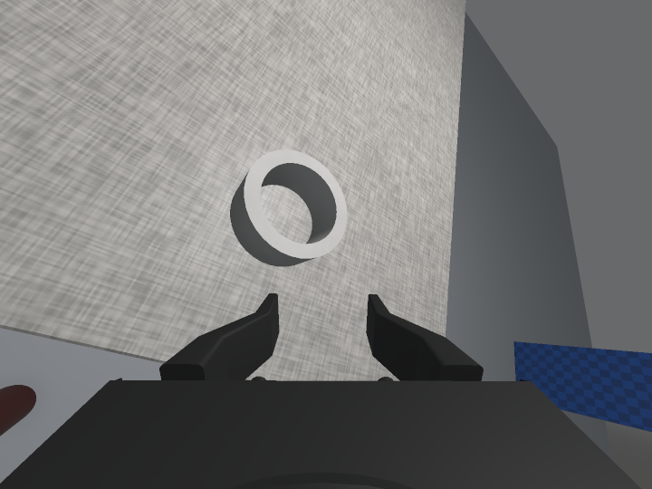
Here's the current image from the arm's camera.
Distance from the jaw tips to the roll of tape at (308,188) along the approach axis in m? 0.158 meters
Distance from the jaw tips to point (196,200) along the approach axis in m? 0.111 meters
Distance from the jaw tips to point (443,208) along the approach axis in m? 0.332 meters
Distance from the jaw tips to point (61,336) along the approach axis in m? 0.027 meters
